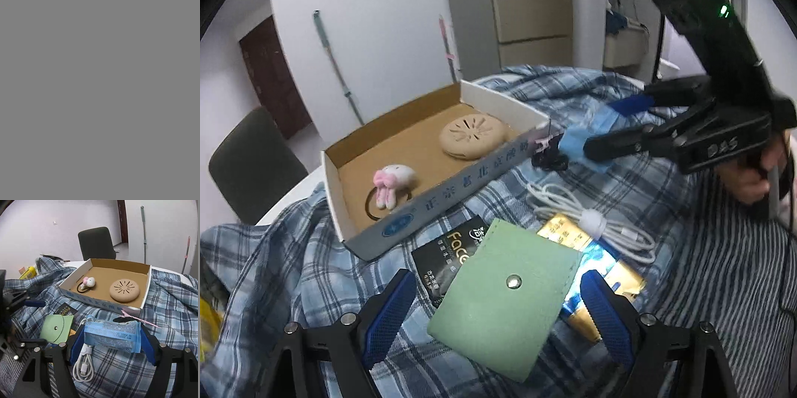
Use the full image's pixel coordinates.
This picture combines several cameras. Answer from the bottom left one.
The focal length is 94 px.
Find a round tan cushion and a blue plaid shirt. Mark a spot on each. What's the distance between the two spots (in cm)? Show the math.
Round tan cushion: pixel (124, 291), depth: about 23.9 cm
Blue plaid shirt: pixel (180, 309), depth: about 19.7 cm
Difference across the image: about 15.7 cm
Depth difference = 23.9 - 19.7 = 4.2 cm
Distance = sqrt(difference across the image^2 + depth difference^2) = sqrt(15.7^2 + 4.2^2) = 16.3 cm
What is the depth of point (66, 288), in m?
0.280
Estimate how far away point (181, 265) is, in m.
0.963
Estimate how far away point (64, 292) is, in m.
0.251
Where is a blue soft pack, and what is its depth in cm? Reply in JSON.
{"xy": [112, 334], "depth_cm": 10.2}
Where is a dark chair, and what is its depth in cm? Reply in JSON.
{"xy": [96, 244], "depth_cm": 90.5}
